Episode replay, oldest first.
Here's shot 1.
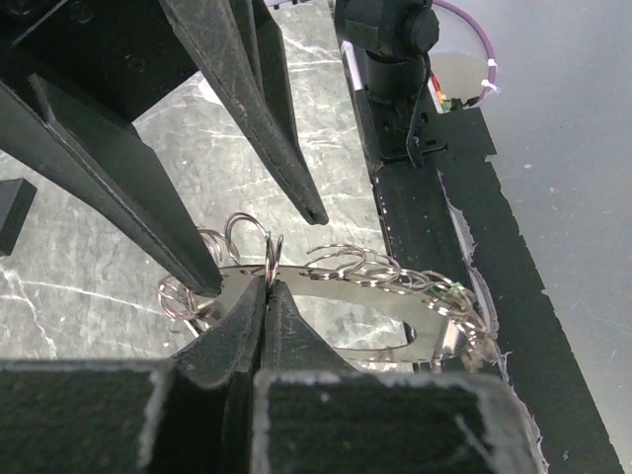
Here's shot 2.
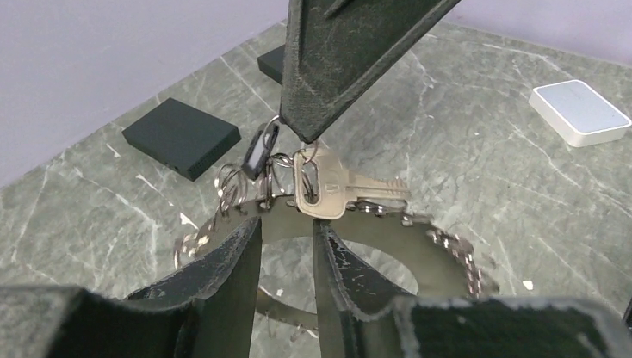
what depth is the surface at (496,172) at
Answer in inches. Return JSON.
{"value_in": 18.1}
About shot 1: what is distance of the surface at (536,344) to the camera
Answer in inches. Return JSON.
{"value_in": 13.6}
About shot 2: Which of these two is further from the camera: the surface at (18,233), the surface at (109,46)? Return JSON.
{"value": "surface at (109,46)"}
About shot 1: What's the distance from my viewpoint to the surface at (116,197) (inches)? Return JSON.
{"value_in": 4.3}
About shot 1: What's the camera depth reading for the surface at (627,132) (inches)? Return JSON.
{"value_in": 16.8}
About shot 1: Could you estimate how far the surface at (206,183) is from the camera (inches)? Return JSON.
{"value_in": 19.3}
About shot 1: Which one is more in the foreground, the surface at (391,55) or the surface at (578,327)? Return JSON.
{"value": "surface at (578,327)"}
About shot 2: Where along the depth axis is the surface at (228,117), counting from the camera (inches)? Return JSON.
{"value_in": 23.3}
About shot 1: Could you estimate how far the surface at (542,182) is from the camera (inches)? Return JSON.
{"value_in": 16.3}
